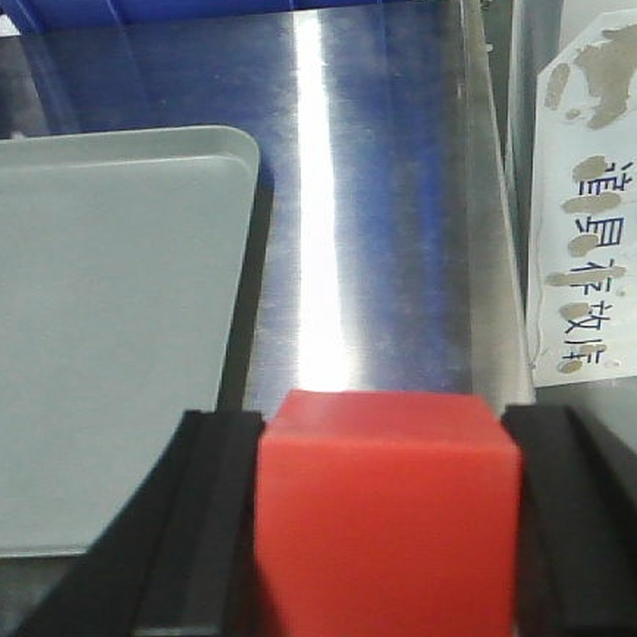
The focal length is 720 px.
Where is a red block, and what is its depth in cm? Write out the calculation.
Position in the image: (386, 515)
Endpoints: (256, 513), (517, 513)
Apparent size = 517 - 256 = 261 px
True size: about 3.3 cm
Distance = focal length * true size / apparent size = 720 * 3.3 / 261 = 9.1 cm
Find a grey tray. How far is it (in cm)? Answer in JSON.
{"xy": [77, 259], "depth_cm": 38.5}
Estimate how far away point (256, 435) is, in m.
0.104
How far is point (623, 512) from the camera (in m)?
0.087
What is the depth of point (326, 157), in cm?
42.5
